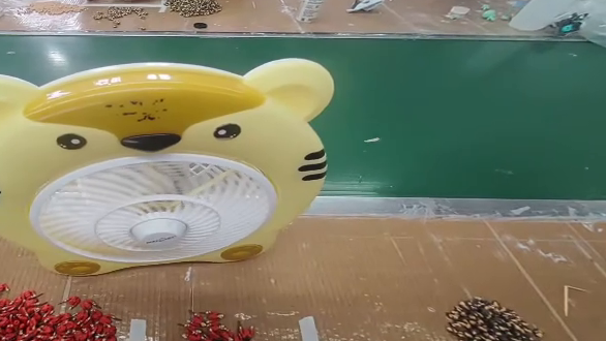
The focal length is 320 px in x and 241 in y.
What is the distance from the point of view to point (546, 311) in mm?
467

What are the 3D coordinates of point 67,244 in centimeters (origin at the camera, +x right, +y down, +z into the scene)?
(-18.2, 8.1, 21.3)

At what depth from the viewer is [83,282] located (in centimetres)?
28.8

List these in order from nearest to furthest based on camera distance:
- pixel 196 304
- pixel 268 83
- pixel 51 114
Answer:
pixel 51 114, pixel 268 83, pixel 196 304

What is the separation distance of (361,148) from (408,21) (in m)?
1.132

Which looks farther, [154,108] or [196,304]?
[196,304]

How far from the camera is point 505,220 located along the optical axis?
55.6 centimetres

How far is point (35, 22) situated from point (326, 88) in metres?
0.904

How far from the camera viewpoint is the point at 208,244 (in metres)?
0.278

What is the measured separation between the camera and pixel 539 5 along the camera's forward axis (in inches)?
42.88

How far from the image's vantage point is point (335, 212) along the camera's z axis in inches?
18.98

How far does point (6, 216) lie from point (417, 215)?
1.566 ft

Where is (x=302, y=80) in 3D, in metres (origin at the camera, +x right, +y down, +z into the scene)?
(-0.002, -0.062, 0.184)

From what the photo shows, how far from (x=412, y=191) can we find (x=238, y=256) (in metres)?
2.157

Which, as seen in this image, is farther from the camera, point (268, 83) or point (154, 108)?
point (268, 83)

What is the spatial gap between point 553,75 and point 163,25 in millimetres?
1202

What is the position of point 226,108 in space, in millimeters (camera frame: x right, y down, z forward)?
(-37, -41, 162)

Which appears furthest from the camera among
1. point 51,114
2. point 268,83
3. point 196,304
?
point 196,304

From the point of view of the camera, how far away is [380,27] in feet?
3.140

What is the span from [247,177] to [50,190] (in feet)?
0.424

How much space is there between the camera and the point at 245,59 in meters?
1.041

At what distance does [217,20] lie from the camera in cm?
83.4
